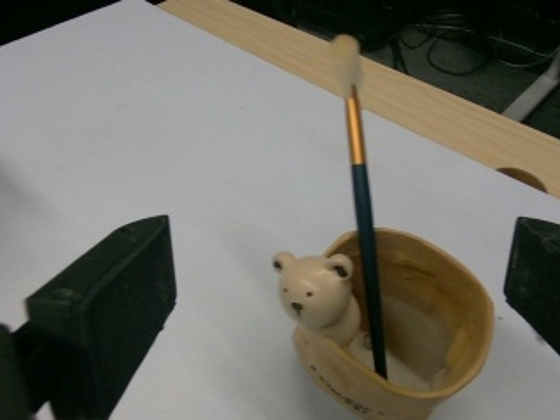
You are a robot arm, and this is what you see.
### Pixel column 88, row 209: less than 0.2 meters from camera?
No

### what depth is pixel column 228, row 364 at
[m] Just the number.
0.219

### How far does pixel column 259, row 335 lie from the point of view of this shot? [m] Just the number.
0.228

